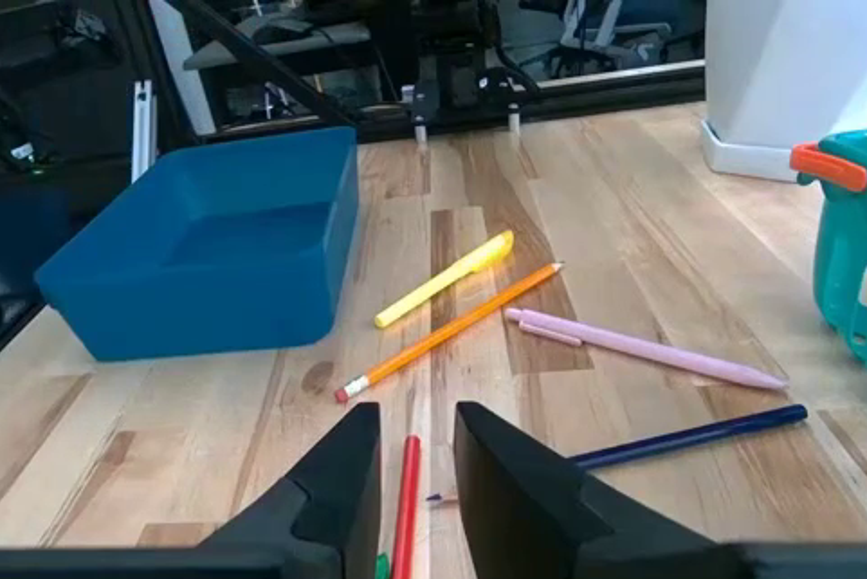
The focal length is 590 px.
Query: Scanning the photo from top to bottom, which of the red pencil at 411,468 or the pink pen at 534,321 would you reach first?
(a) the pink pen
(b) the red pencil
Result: a
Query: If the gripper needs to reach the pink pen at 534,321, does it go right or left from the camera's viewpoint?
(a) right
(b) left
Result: a
